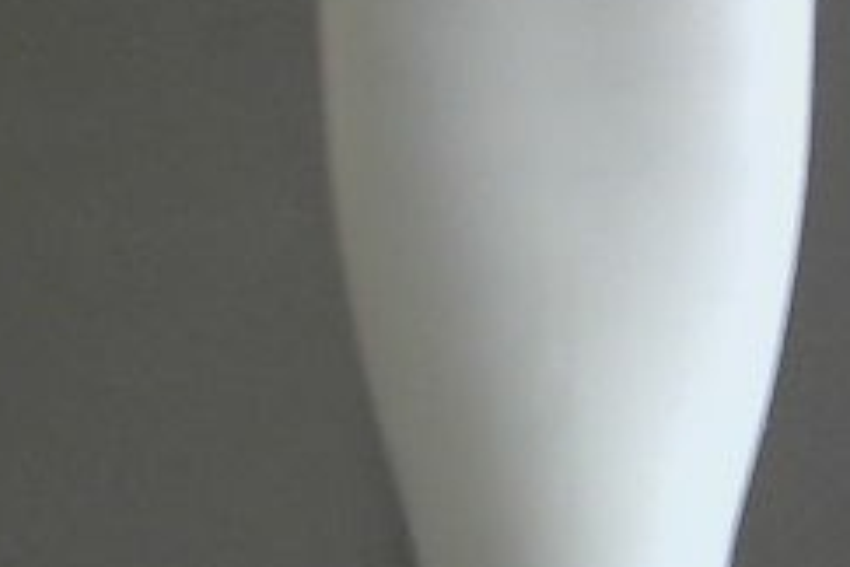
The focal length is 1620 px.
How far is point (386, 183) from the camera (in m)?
0.12
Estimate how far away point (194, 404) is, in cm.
29.6
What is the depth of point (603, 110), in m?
0.11
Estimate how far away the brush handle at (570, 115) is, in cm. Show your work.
Physical span: about 3.5 cm
Edges: (330, 115), (806, 115)
Apparent span = 806 - 330 = 476 px
Distance from the camera = focal length * physical span / apparent span = 1620 * 3.5 / 476 = 11.9 cm
